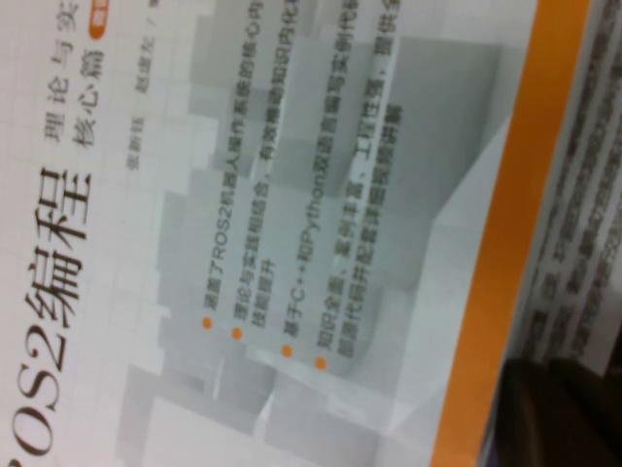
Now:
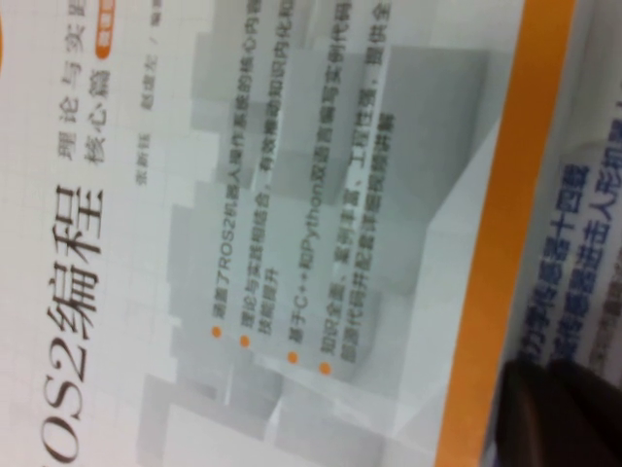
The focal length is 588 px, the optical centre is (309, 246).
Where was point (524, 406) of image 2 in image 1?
on the gripper
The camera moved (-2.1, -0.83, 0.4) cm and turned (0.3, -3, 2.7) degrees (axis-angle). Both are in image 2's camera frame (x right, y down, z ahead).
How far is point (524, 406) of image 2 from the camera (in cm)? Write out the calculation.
In image 1: it moves with the camera, so can't triangulate
Depth ≈ 9.9 cm
